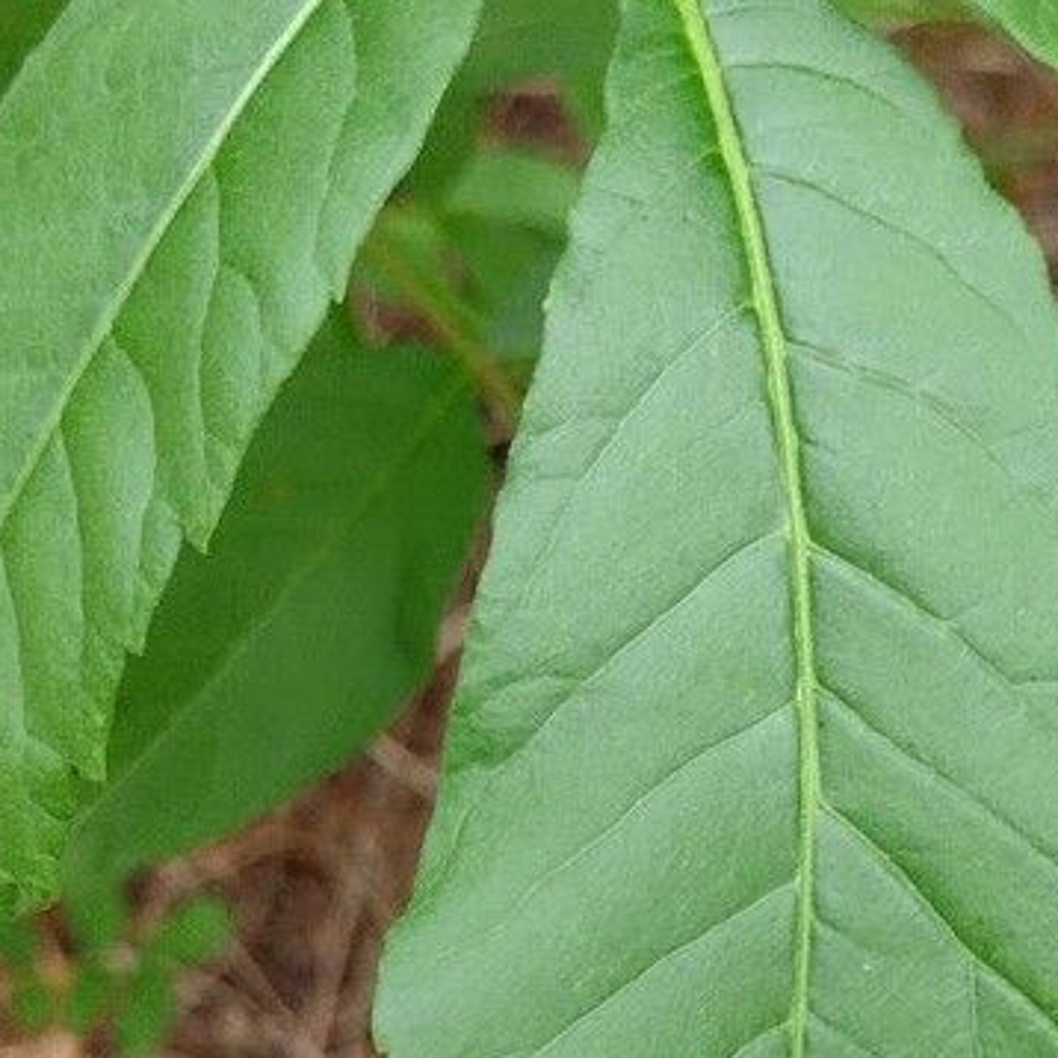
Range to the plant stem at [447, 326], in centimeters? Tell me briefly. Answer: The z-distance from the camera to the plant stem at [447, 326] is 42.7 cm.
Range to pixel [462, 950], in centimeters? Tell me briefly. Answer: The z-distance from the camera to pixel [462, 950] is 32.0 cm.
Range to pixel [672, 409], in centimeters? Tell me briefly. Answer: The z-distance from the camera to pixel [672, 409] is 31.8 cm.
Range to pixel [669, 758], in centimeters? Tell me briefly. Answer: The z-distance from the camera to pixel [669, 758] is 31.9 cm.
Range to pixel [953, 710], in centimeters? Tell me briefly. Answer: The z-distance from the camera to pixel [953, 710] is 31.7 cm.
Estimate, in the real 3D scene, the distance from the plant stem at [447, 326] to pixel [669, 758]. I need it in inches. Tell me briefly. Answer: The distance of the plant stem at [447, 326] from pixel [669, 758] is about 5.0 in.
